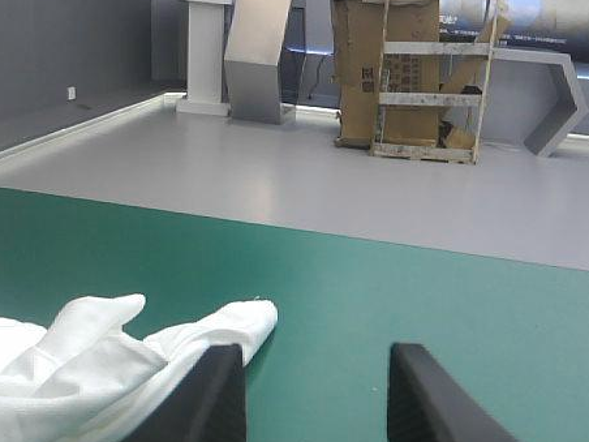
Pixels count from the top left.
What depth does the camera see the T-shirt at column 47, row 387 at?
353 mm
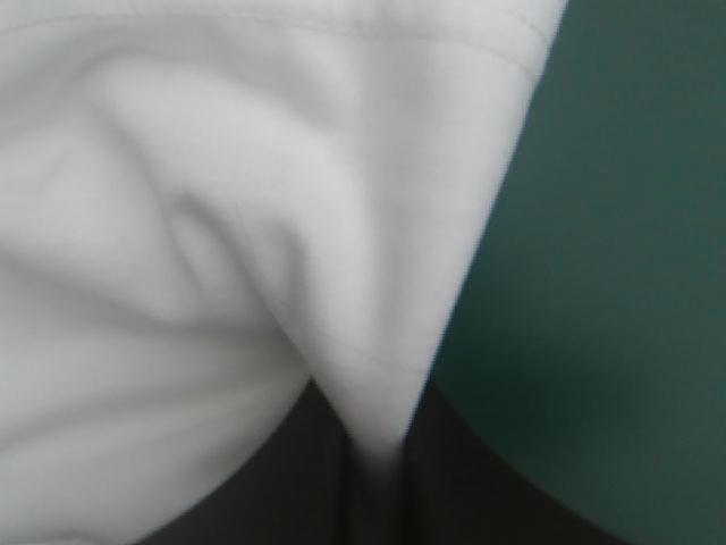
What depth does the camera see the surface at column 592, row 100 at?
138 mm
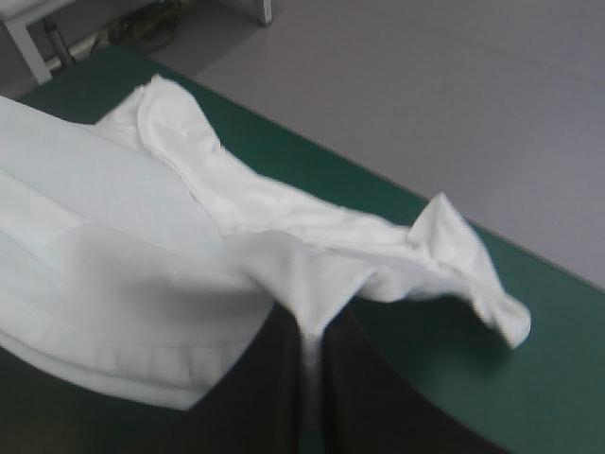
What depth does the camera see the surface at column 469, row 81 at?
1987 mm
